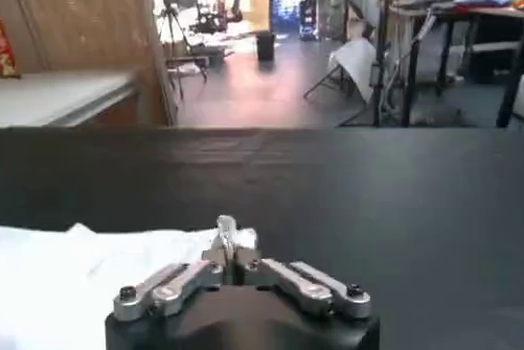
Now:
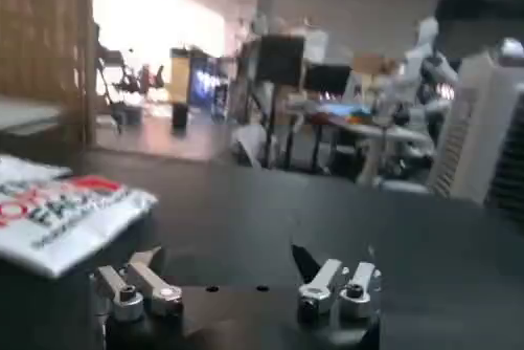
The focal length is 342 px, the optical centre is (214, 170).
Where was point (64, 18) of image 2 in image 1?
out of view
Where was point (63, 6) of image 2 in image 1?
out of view
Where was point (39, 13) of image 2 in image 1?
out of view
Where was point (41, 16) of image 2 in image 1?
out of view
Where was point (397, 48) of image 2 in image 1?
out of view
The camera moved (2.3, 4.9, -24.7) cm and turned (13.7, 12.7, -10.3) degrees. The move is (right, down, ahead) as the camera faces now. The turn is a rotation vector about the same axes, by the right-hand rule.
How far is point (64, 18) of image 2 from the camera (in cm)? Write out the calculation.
Match in image 1: out of view, so can't triangulate
Depth by eye ≈ 145.4 cm
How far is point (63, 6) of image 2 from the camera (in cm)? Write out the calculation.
Match in image 1: out of view, so can't triangulate
Depth by eye ≈ 144.8 cm
